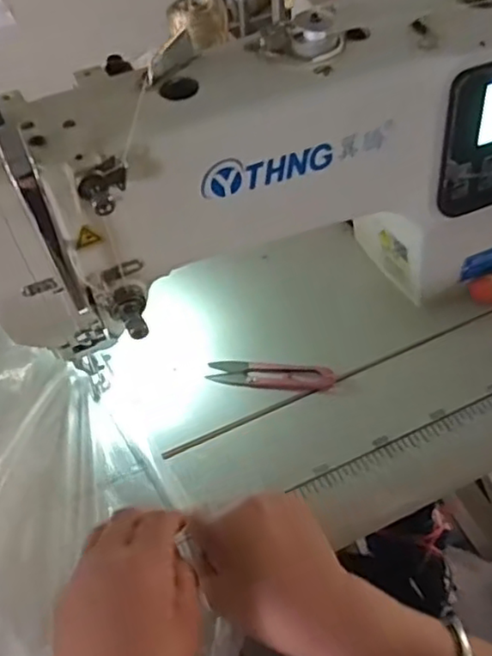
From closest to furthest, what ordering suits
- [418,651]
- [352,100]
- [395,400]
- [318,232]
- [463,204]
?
[418,651], [352,100], [463,204], [395,400], [318,232]

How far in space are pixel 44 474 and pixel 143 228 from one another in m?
0.187

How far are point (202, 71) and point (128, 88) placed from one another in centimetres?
4.3

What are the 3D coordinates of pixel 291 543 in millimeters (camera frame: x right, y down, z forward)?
(27, 127, 363)

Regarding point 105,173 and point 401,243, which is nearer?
point 105,173

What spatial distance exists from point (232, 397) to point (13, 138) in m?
0.260

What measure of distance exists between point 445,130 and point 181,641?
1.102ft

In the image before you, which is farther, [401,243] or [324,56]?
[401,243]

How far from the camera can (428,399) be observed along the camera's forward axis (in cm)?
48.9

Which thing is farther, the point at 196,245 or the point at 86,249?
the point at 196,245

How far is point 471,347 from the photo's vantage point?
20.39 inches

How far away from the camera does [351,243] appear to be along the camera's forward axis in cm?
59.5

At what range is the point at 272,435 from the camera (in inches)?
19.07

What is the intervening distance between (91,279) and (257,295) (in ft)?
0.677

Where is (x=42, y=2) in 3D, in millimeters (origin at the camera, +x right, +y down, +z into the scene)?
(-699, -1110, 2315)

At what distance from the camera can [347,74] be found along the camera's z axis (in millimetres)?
378

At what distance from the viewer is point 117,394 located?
1.681ft

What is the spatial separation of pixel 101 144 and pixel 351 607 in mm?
289

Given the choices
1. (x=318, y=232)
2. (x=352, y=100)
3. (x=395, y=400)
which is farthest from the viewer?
(x=318, y=232)

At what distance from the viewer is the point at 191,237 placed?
0.405m

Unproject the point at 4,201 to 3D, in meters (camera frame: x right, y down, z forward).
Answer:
(-0.123, -0.063, 0.335)

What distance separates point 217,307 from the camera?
0.560m

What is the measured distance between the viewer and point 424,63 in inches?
14.94
